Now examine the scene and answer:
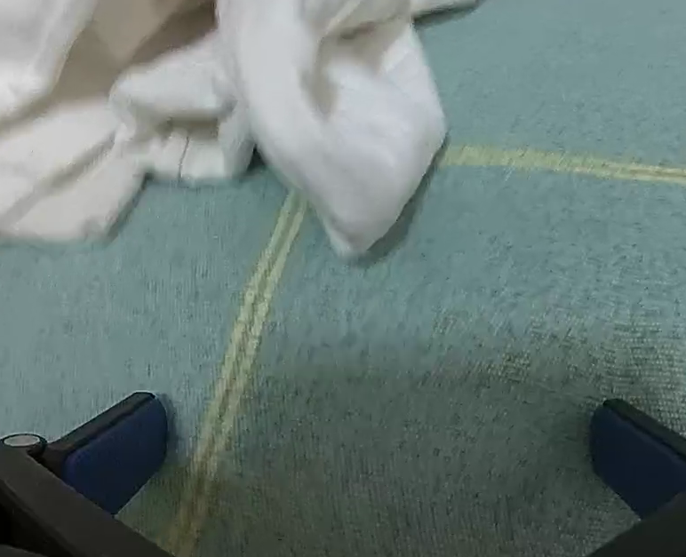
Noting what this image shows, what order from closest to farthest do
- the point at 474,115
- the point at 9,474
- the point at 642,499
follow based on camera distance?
the point at 9,474, the point at 642,499, the point at 474,115

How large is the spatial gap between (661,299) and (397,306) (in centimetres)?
6.6

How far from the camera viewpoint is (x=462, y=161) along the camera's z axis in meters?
0.189

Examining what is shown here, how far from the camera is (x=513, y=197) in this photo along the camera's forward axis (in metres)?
0.178

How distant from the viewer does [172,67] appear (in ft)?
0.631

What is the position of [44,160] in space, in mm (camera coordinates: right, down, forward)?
(-104, -40, 212)

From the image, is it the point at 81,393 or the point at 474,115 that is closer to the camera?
the point at 81,393

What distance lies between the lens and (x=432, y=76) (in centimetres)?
21.7

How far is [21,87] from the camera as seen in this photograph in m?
0.206

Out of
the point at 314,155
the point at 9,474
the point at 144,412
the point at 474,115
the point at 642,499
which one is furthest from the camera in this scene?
the point at 474,115

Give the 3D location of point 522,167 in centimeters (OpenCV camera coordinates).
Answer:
(5.1, -3.2, 18.5)

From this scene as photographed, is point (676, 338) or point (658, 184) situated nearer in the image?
point (676, 338)

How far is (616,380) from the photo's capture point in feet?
0.463

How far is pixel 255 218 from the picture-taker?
0.187 meters

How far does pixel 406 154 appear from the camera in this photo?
175 mm

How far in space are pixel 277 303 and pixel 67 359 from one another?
0.194 ft

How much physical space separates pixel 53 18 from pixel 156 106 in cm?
4.8

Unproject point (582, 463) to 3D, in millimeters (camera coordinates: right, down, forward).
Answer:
(51, 40, 131)

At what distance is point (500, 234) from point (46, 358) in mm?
126

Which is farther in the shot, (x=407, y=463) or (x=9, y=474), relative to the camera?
(x=407, y=463)

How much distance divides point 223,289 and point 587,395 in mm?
95

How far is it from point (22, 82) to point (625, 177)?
7.85 inches

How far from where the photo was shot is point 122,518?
0.138 metres
